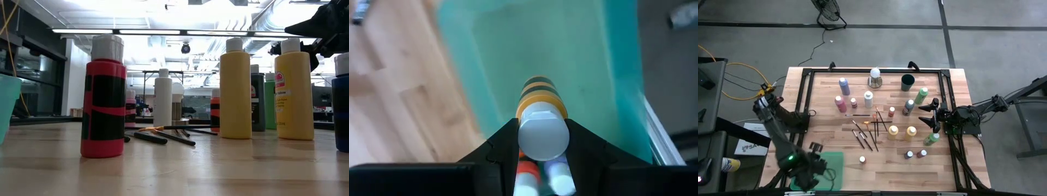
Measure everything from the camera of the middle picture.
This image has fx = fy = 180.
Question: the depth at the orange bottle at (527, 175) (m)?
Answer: roughly 0.200 metres

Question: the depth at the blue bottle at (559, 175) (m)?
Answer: roughly 0.183 metres

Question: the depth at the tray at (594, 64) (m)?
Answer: roughly 0.246 metres

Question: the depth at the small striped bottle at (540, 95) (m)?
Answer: roughly 0.111 metres

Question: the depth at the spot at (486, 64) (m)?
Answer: roughly 0.251 metres

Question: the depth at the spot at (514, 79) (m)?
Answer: roughly 0.256 metres

